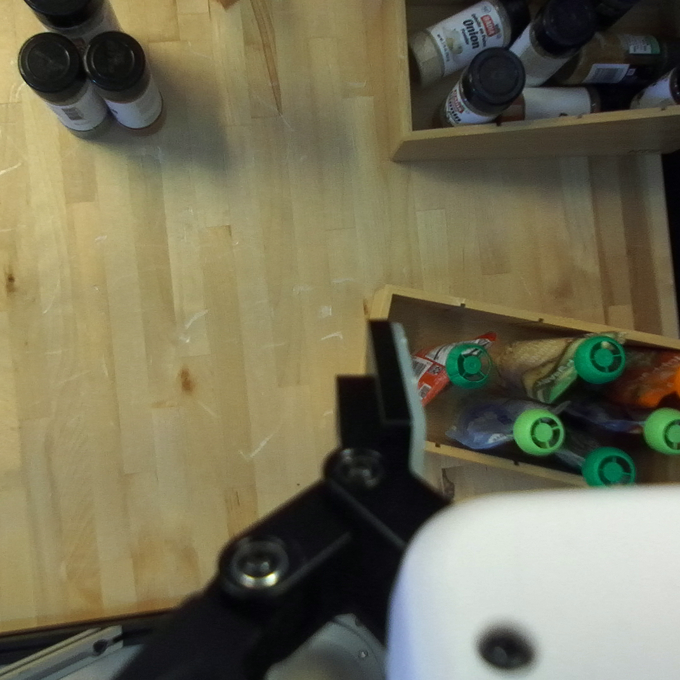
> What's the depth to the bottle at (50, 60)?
around 47.8 centimetres
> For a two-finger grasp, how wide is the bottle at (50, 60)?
around 3.7 centimetres
